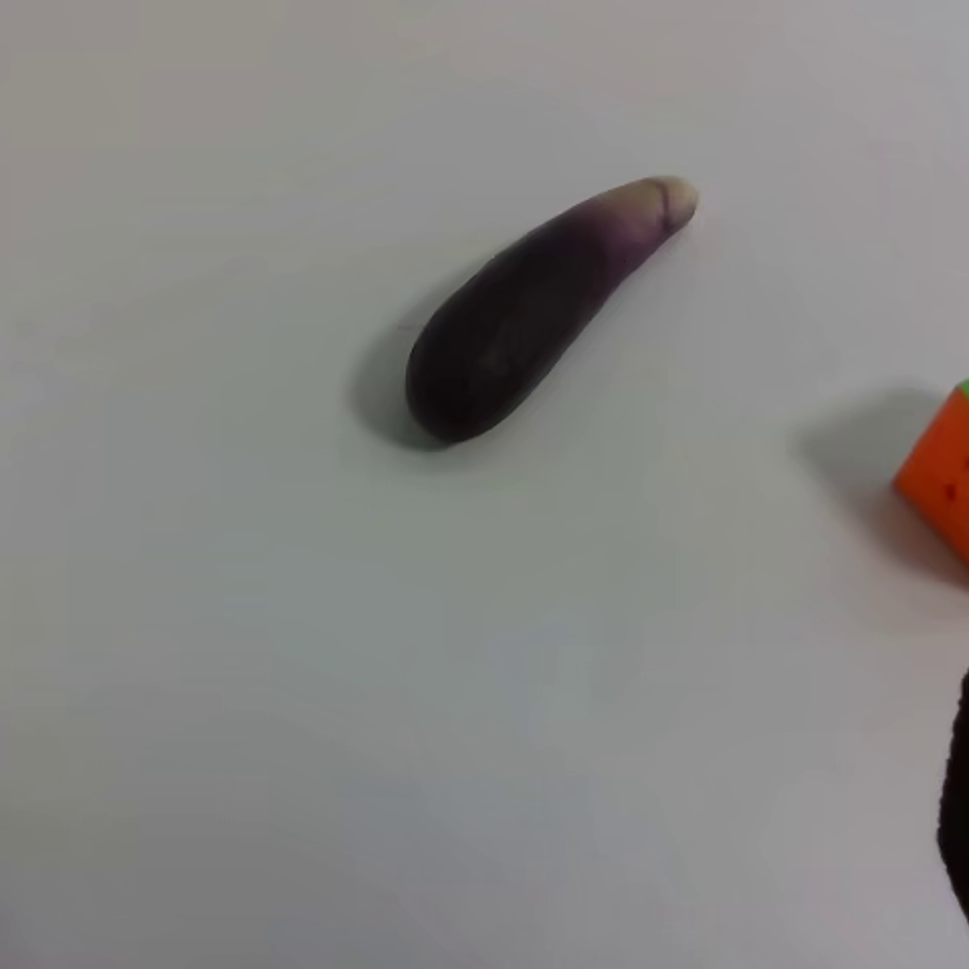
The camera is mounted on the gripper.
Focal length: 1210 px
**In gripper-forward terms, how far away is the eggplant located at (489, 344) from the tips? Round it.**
19 centimeters

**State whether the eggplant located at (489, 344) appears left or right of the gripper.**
right

